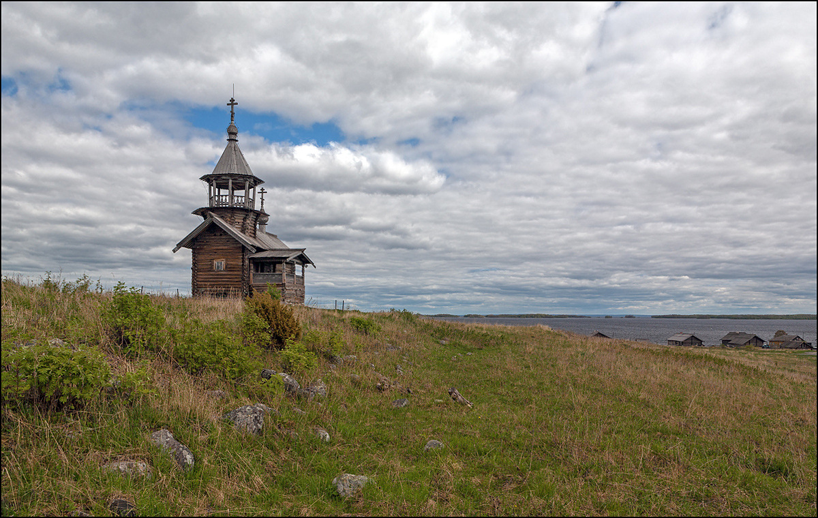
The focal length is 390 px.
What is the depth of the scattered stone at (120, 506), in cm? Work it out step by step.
Endpoints: (108, 507), (135, 507)
Physical size ≈ 28.8 cm
Apparent size = 135 - 108 = 27 px
Distance = focal length × physical size / apparent size = 390 × 28.8 / 27 = 416.0 cm
